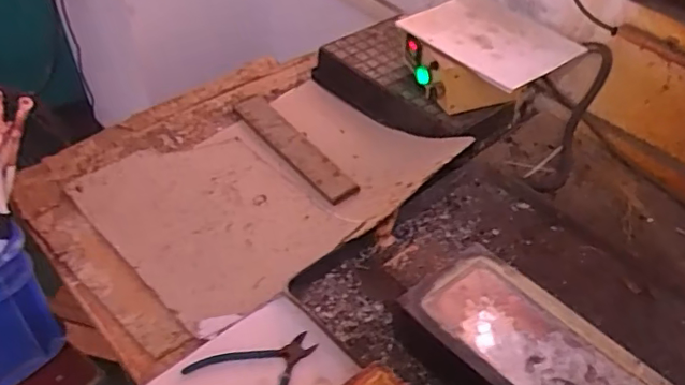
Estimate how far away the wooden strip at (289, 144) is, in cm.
98.8
